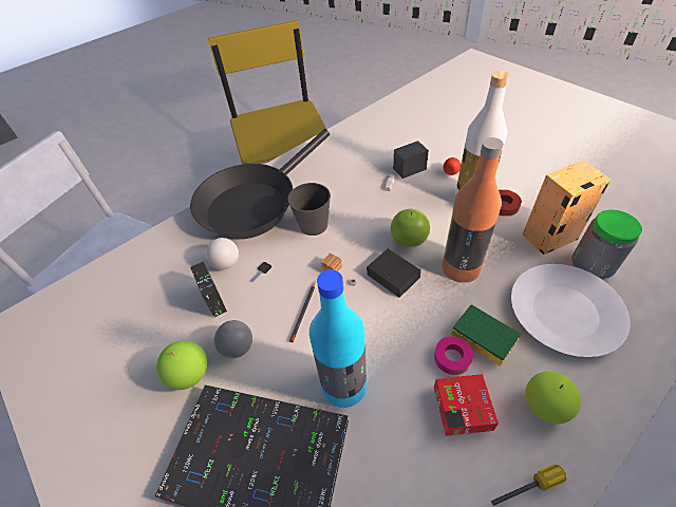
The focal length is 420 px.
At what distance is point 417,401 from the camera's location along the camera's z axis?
0.684 metres

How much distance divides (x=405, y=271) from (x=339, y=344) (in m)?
0.324

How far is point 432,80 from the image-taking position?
4.391 feet

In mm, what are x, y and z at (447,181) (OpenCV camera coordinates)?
(268, -177, 1025)

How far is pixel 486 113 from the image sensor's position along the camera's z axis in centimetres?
79.5

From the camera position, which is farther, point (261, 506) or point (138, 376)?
point (138, 376)

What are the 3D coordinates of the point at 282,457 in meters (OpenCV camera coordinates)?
(-0.082, 0.303, 0.621)

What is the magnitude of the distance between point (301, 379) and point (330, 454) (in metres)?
0.140

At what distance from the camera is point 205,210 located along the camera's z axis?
0.999 meters

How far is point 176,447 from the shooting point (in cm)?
64.0

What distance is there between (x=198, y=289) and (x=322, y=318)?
430 mm

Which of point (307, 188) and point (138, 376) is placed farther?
point (307, 188)

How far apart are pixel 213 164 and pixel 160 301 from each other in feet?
6.494

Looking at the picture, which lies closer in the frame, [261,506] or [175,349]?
[261,506]

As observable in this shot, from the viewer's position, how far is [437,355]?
71.3 centimetres

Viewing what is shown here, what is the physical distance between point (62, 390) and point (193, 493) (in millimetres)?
329

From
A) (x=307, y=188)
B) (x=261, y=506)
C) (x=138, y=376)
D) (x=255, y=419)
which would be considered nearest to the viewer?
(x=261, y=506)

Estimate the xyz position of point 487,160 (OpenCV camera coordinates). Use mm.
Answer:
(226, -141, 631)

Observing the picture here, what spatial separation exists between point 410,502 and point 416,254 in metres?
0.461

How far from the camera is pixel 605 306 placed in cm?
76.2

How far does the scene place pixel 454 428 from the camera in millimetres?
621

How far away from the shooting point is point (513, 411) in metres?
0.664

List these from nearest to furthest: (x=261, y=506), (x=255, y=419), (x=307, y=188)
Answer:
(x=261, y=506), (x=255, y=419), (x=307, y=188)
